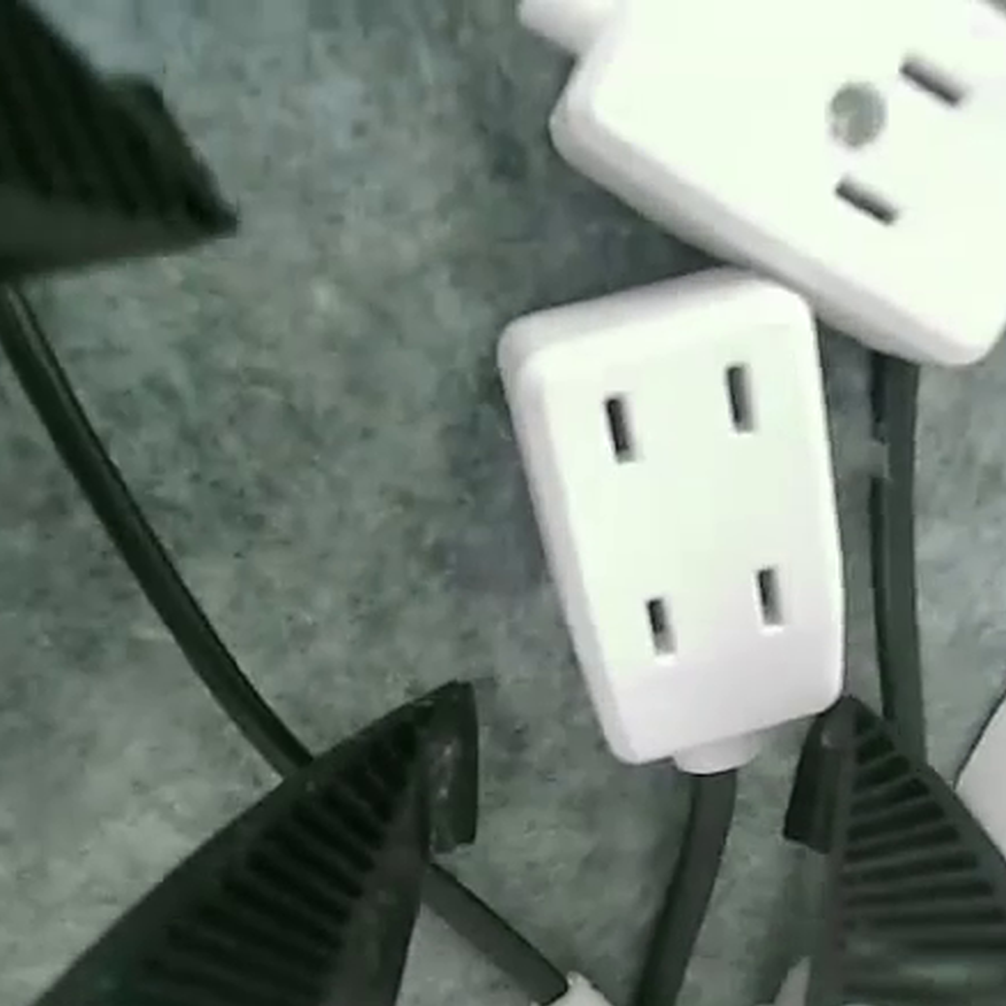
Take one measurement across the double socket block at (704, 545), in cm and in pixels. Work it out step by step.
True size ≈ 5.3 cm
Edge pixels: (643, 289), (750, 733)
Size in pixels = √((750 - 643)² + (733 - 289)²) = 457 px
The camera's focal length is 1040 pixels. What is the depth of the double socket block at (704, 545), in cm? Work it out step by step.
Distance = focal length · true size / size in pixels = 1040 · 5.3 / 457 = 12.1 cm
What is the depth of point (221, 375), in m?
0.119
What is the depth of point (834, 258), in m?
0.107
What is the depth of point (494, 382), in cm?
12.7
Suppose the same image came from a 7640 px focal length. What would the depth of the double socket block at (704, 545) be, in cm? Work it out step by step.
Distance = focal length · true size / size in pixels = 7640 · 5.3 / 457 = 88.6 cm
